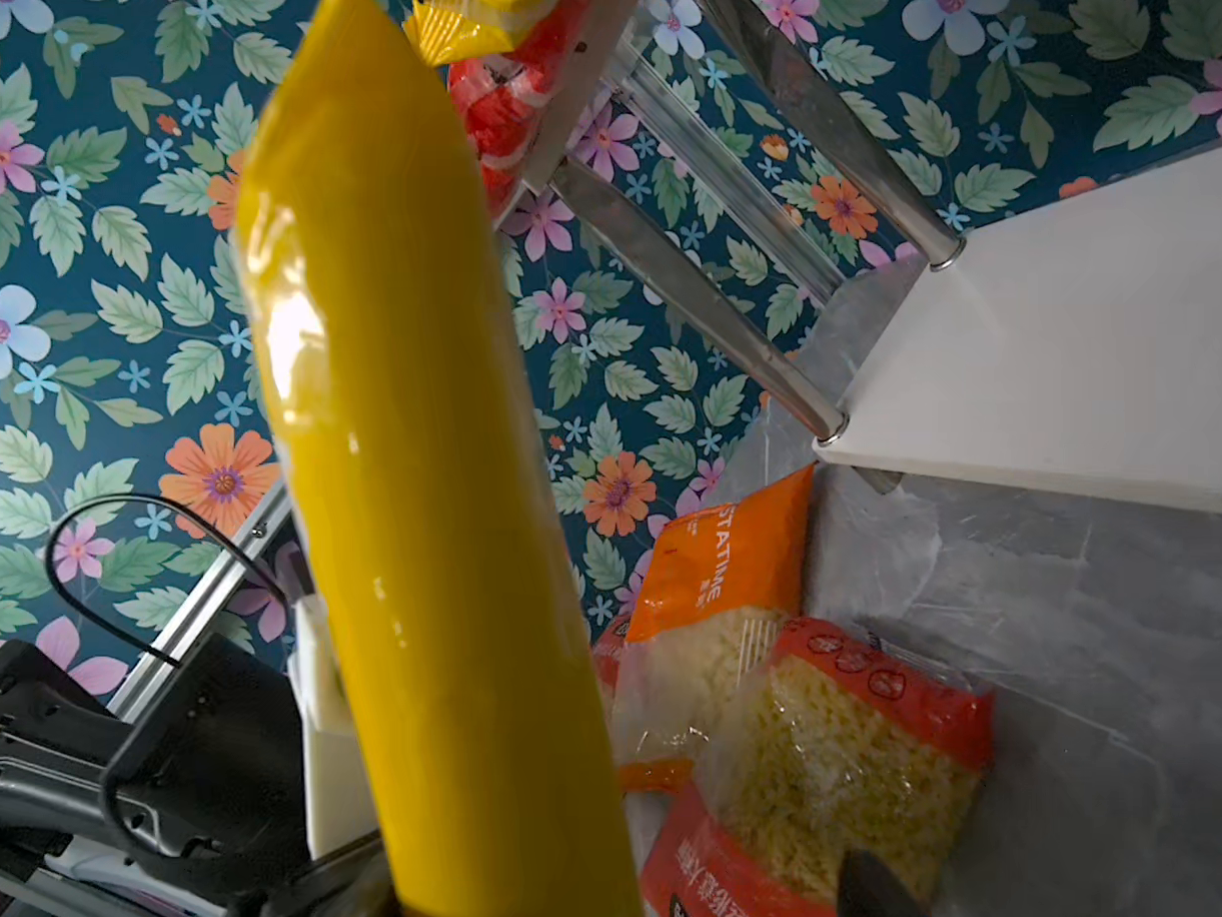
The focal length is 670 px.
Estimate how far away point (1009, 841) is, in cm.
30.8
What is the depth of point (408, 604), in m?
0.071
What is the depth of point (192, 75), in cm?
68.4
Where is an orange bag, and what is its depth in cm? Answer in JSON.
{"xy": [716, 606], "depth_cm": 54.7}
